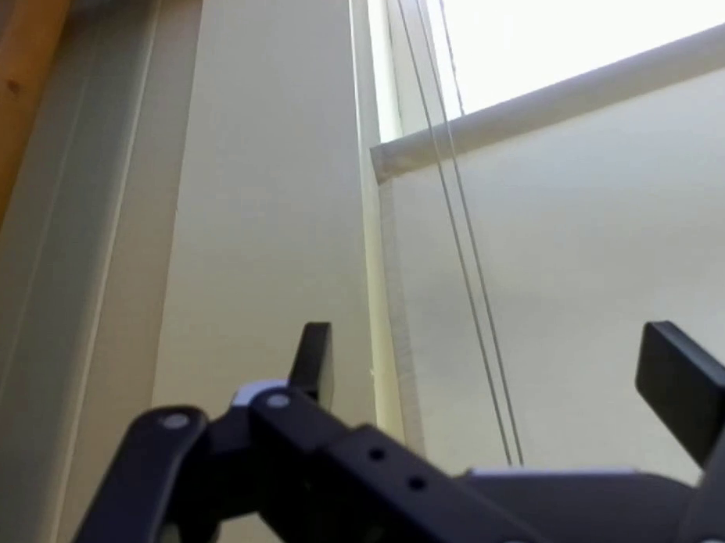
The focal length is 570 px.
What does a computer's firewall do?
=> It monitors network traffic and blocks connections that its rules don't allow.
What's the camera depth reading for the pale wall located at 262,221, in centimeters? Roughly is fine.
=> It's about 37 cm away.
So how far away from us is the point at 66,9 in this picture, in centimeters? Roughly is fine.
=> Close to 50 cm.
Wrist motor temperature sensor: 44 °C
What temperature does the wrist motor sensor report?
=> 44 °C
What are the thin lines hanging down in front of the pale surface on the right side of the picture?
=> They are thin cords.
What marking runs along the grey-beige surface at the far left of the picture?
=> It has pale, slanting lines running along its length.
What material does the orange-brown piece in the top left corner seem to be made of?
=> Wood
